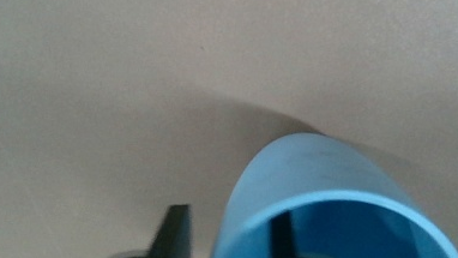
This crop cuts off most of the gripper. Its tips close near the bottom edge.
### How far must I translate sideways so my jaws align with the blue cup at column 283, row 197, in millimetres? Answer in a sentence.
The lateral shift required before the jaws line up with the blue cup at column 283, row 197 is 17 millimetres right.

